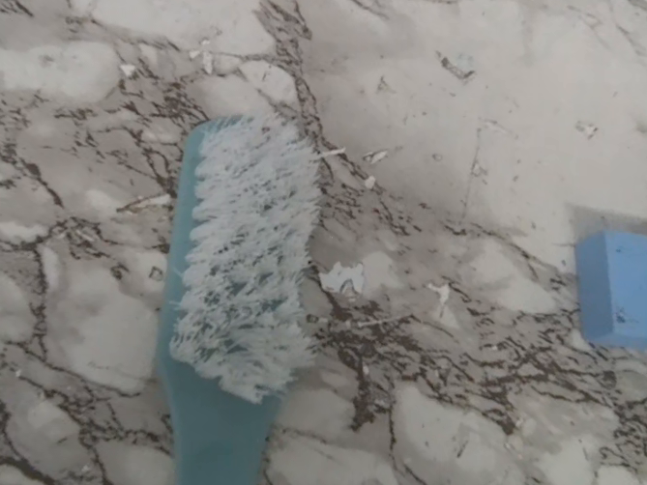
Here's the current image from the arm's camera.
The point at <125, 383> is 0.0 centimeters above the table.
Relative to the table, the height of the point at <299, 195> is 1.5 centimeters.
